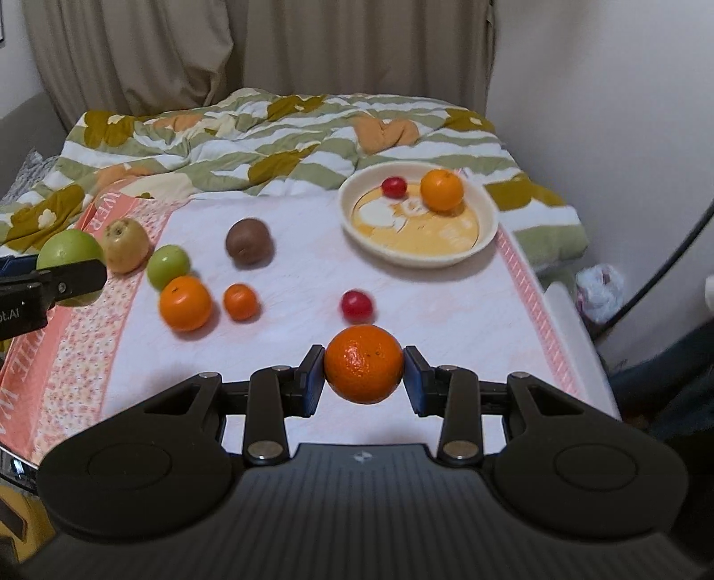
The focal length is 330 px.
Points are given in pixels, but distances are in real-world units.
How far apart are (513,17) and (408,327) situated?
1.27m

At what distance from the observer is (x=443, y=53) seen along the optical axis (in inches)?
48.54

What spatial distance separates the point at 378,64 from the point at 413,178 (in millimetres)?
1129

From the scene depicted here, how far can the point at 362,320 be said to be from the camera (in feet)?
1.02

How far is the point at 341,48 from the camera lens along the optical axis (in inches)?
47.01

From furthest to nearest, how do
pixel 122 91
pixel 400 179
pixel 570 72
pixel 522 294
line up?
pixel 122 91 → pixel 570 72 → pixel 400 179 → pixel 522 294

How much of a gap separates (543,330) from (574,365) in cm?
5.1

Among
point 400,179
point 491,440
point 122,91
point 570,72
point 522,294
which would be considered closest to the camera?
point 491,440

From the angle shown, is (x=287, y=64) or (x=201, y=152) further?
(x=287, y=64)

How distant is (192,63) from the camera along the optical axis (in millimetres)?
1033

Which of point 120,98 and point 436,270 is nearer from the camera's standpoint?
point 436,270

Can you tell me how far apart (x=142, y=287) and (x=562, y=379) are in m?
0.47

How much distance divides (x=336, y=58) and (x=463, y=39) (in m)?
0.57

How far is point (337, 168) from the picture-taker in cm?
79.5

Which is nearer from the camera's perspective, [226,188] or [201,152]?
[226,188]

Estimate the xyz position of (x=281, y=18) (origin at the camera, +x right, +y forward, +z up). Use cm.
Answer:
(-33.2, 106.3, 107.2)

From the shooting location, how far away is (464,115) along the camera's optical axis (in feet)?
3.61

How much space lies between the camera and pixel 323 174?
0.76 meters

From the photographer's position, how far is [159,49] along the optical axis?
3.144ft

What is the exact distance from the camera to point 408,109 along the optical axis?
113.5 centimetres

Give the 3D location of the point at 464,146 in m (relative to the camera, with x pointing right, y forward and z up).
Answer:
(0.313, 0.923, 0.388)

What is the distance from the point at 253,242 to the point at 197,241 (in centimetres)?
10.9

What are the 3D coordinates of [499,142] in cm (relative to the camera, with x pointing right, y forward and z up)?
(44.2, 94.2, 42.1)
